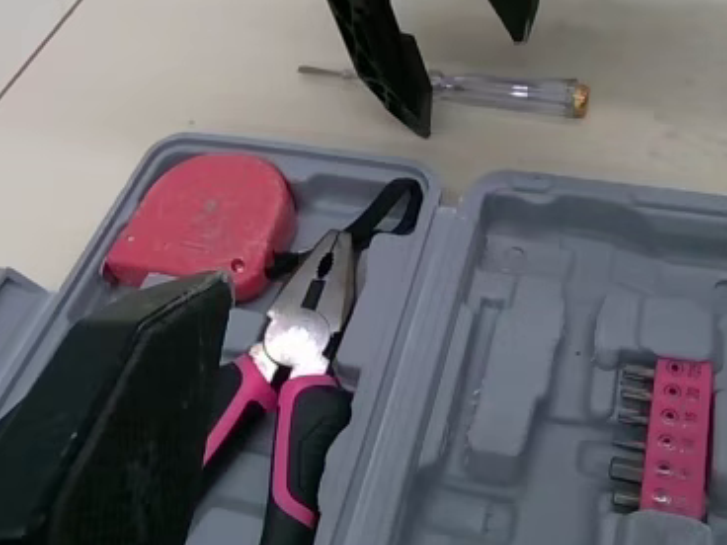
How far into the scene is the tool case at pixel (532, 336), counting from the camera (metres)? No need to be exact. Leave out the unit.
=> 0.24
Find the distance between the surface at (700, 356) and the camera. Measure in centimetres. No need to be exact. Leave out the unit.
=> 22
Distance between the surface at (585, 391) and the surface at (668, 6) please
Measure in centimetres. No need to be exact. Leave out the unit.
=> 20
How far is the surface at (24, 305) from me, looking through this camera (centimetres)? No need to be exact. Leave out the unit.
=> 28
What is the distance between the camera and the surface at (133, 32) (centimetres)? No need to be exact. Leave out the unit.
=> 40
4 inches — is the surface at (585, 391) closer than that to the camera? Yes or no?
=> no
